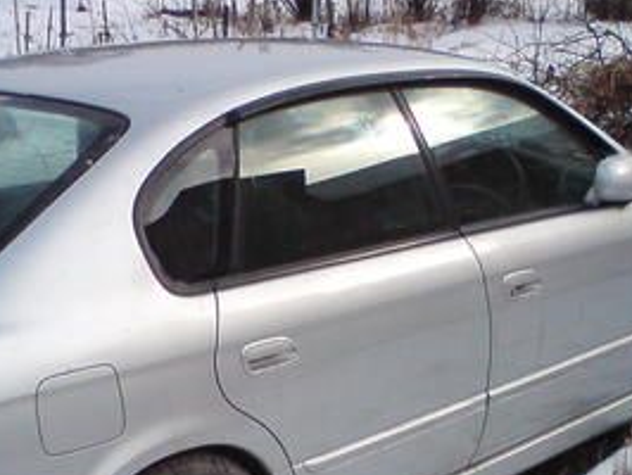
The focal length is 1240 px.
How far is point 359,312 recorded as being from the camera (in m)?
3.24

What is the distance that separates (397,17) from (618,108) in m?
6.76

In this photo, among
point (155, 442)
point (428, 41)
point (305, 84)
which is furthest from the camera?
point (428, 41)

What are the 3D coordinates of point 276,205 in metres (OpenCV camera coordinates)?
(-0.10, -0.08, 3.21)

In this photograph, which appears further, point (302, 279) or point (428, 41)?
point (428, 41)

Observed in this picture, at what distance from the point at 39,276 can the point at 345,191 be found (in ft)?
3.37

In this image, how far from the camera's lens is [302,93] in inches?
135

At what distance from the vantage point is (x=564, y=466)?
4.44 m

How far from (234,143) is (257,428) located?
0.73 m

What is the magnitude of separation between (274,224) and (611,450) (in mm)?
1964

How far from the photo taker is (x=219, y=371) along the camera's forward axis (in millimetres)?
2873

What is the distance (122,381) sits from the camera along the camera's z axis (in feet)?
8.73

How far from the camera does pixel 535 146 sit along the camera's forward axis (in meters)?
4.12

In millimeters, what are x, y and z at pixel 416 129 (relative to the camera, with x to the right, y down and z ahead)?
(293, -312, 3700)

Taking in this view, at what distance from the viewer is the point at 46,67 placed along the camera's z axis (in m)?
3.64

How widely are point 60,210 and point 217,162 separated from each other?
1.59 feet

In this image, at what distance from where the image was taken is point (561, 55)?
10.6 metres

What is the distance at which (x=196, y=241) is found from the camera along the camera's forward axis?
9.84 feet

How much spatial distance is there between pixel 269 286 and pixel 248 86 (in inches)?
23.1

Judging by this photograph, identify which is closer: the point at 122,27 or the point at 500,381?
the point at 500,381

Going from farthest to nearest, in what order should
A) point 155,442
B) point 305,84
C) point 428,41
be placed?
1. point 428,41
2. point 305,84
3. point 155,442

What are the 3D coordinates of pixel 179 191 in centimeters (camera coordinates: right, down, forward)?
(-33, -11, 302)

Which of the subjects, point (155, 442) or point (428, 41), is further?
point (428, 41)
